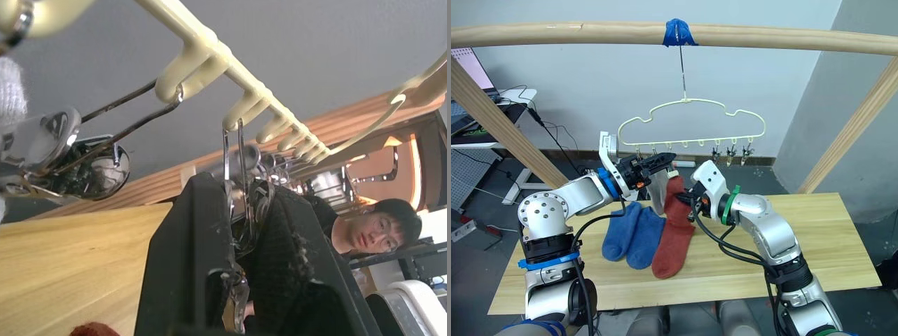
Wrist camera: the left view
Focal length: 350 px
<question>Tell me how far into the scene the spot at pixel column 110, row 292 sits, measured from the camera. [centimetres]</question>
<answer>approx. 37.0 centimeters</answer>
<question>Tell me how far into the scene the spot at pixel column 196, row 38 sits, measured from the camera. [centimetres]</question>
<answer>approx. 9.4 centimeters</answer>
<question>Tell me how far into the scene the spot at pixel column 259, row 303 sits, measured from the camera. [centimetres]</question>
<answer>approx. 7.5 centimeters</answer>
<question>Tell me how far into the scene the spot at pixel column 367, row 310 sits, measured from the camera. [centimetres]</question>
<answer>approx. 6.4 centimeters</answer>
<question>Tell me how far into the scene the spot at pixel column 246, row 259 sits, measured from the camera. [centimetres]</question>
<answer>approx. 8.4 centimeters</answer>
